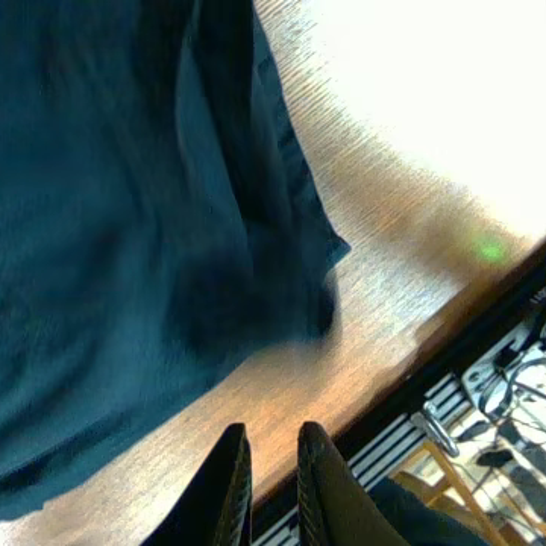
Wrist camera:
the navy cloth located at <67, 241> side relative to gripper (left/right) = Left
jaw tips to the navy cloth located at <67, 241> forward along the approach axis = 117 millimeters
